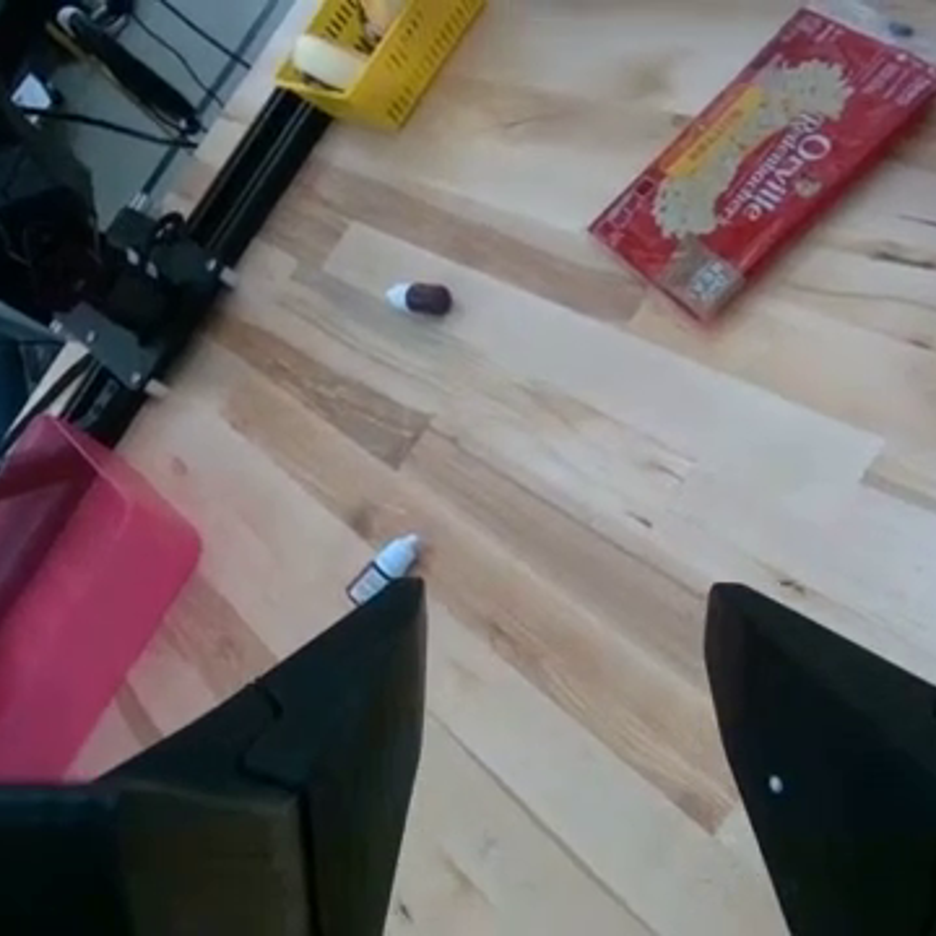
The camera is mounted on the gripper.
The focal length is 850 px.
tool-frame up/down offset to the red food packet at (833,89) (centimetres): 8.7 up
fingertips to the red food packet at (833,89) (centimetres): 40.7
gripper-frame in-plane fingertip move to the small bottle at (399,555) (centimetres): 6.2 left, 14.8 down
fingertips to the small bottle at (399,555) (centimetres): 35.8
